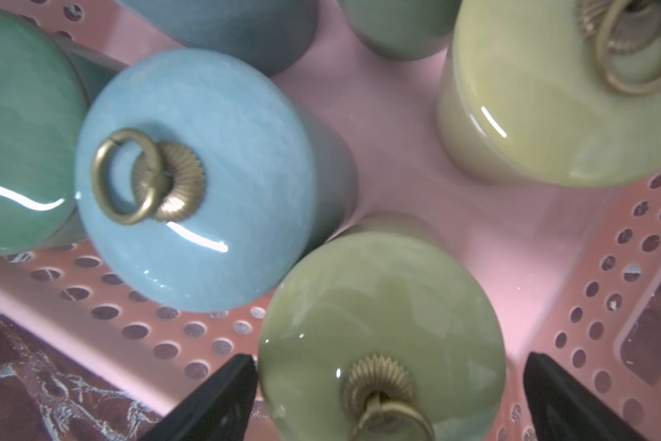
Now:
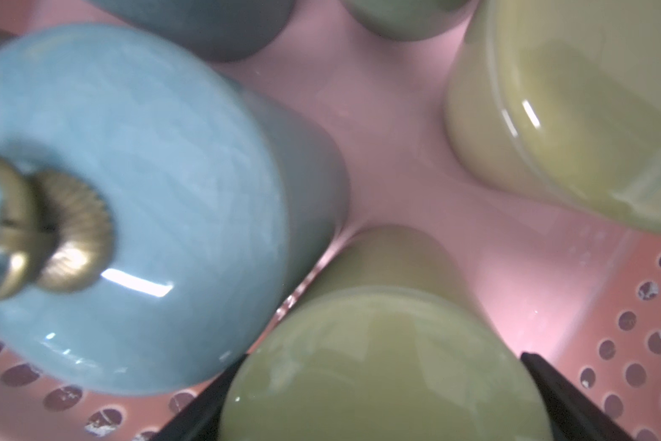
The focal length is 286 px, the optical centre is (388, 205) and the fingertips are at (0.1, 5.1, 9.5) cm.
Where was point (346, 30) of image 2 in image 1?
[355, 52]
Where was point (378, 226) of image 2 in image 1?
[381, 212]
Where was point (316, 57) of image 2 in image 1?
[332, 74]
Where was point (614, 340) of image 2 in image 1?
[582, 306]
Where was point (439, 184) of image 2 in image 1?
[434, 180]
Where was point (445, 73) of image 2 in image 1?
[436, 86]
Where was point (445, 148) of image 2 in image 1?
[439, 150]
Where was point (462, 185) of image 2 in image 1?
[454, 183]
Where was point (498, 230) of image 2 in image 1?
[485, 221]
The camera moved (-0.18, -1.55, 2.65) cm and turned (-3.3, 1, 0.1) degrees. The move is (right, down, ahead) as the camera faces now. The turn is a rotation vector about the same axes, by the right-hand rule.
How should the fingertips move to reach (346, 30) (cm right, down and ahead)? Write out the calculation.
Match in image 1: (355, 52)
Lens distortion: small
Without the rotation = (355, 52) rotated by (3.3, -1, -0.1) degrees = (348, 30)
Parallax in x = 348 - 346 = 2 px, too small to triangulate
Estimated depth: about 13.6 cm
Right of the camera: about -2.0 cm
Down from the camera: about -7.8 cm
From the fingertips = (right, down, depth) - fingertips = (-2.0, -7.8, 13.6) - (0.1, 5.1, 9.5) = (-2.1, -12.9, 4.1) cm
Is that point where the fingertips would close? no
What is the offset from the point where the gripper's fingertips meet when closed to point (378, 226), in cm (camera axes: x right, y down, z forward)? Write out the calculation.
Match in image 1: (381, 212)
Lens distortion: small
Without the rotation = (381, 212) rotated by (3.3, -1, -0.1) degrees = (376, 196)
Parallax in y = 196 - 226 = -30 px
Pixels from centre = 196 - 205 = -9 px
Depth = (focal length * move down - pixels from centre * move ahead) / parallax = (286 * (-1.55) - (-9) * 2.65) / (-30) = (-443.3 - (-23.85)) / (-30) = -419.45 / (-30) = 14.0 cm
Right of the camera = (x - centre x) * depth / focal length = (378 - 388) * 14.0 / 286 = -0.5 cm
Down from the camera = (y - centre y) * depth / focal length = (226 - 205) * 14.0 / 286 = 1.0 cm
From the fingertips = (right, down, depth) - fingertips = (-0.5, 1.0, 14.0) - (0.1, 5.1, 9.5) = (-0.6, -4.1, 4.5) cm
Is that point where the fingertips would close? no
